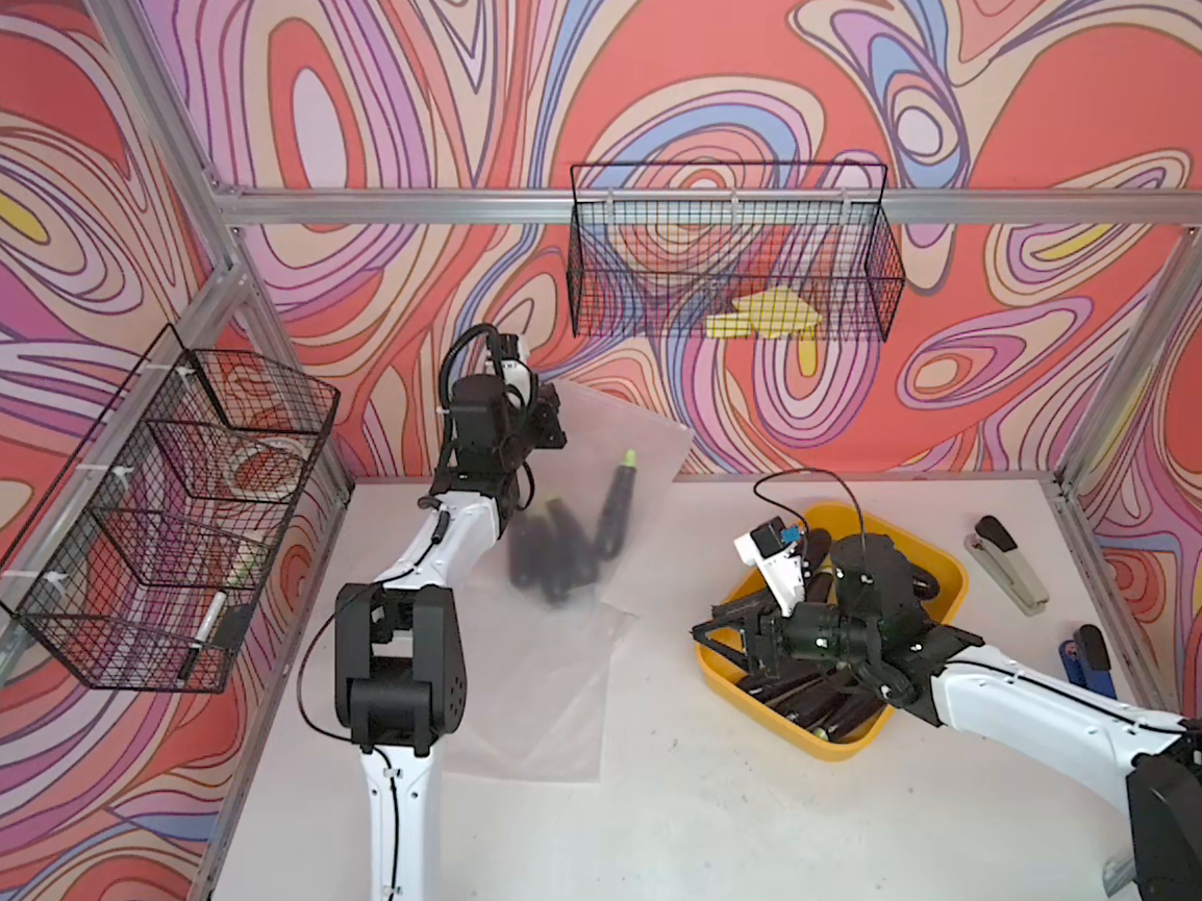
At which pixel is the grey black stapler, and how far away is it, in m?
(988, 546), 1.104 m
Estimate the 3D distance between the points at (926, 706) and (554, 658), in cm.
53.1
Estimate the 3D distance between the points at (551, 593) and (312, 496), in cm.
44.5
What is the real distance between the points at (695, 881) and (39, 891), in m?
0.61
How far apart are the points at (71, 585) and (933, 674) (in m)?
0.74
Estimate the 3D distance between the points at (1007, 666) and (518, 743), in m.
0.58
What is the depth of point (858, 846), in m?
0.86
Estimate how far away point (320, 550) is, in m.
1.19
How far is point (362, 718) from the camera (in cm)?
61.7
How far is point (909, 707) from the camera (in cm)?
66.3
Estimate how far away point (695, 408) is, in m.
1.17
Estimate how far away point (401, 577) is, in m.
0.65
